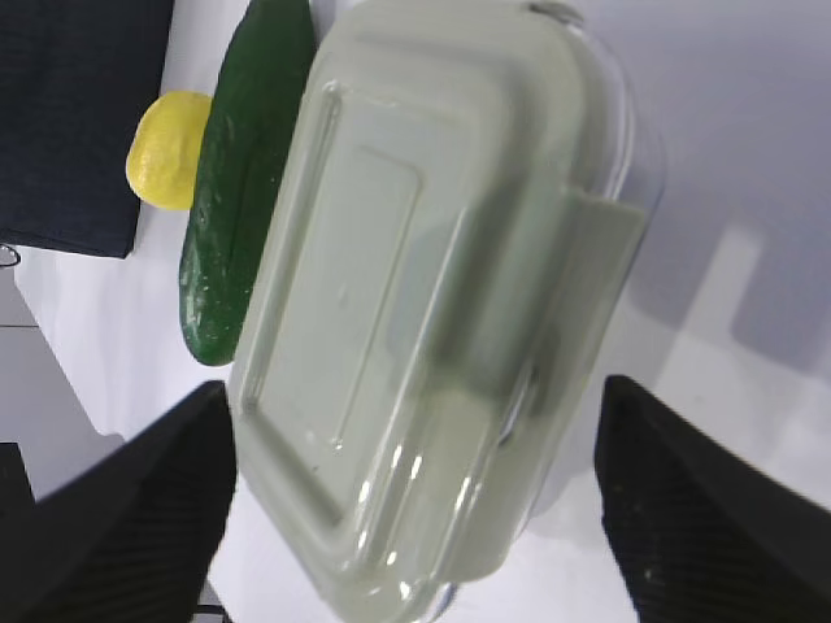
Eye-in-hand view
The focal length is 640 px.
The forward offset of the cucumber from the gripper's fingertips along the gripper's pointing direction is 0.172 metres.
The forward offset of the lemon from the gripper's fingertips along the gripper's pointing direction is 0.225 metres.
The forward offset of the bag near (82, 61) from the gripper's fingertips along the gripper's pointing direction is 0.307 metres.
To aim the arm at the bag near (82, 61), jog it 0.189 metres left and 0.038 metres up.
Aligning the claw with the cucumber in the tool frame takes 0.053 metres left and 0.052 metres up.
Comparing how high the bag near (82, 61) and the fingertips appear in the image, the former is higher.
